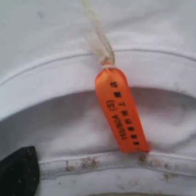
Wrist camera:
the orange tag at (120, 111) separation from fingertips - 3cm
the collar at (162, 64) left/right of gripper - right
the collar at (162, 64) forward distance from tips along the gripper's axis - 1cm
